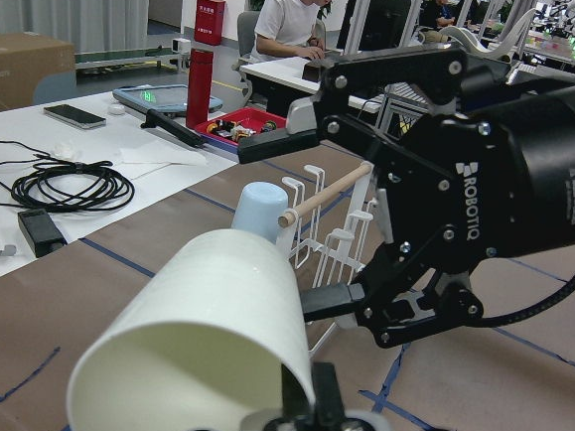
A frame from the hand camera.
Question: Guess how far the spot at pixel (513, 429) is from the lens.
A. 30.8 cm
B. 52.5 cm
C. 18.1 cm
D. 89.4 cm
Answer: B

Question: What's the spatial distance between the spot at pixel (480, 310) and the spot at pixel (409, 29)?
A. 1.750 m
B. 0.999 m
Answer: A

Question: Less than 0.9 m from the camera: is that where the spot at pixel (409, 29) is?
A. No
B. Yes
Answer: A

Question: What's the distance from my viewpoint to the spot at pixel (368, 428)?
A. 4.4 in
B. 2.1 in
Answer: A

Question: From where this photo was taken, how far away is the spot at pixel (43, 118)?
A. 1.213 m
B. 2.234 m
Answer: A

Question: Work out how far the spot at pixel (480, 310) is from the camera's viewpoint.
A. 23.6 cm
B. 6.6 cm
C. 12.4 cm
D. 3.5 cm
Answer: A

